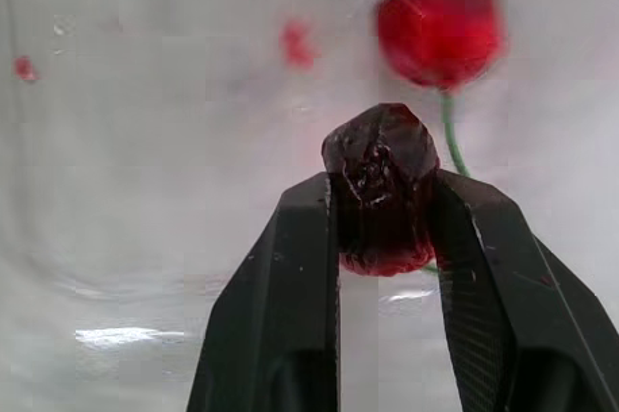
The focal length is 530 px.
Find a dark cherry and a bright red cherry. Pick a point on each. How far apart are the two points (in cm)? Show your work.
Dark cherry: pixel (376, 174), depth ~ 9.1 cm
Bright red cherry: pixel (439, 22), depth ~ 13.1 cm
Gap across the image ~ 4.0 cm
Depth gap = 13.1 - 9.1 = 4.0 cm
Straight-line distance = sqrt(gap across the image**2 + depth gap**2) = sqrt(4.0**2 + 4.0**2) = 5.7 cm
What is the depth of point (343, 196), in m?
0.091
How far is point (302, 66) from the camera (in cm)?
13.4
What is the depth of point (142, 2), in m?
0.125
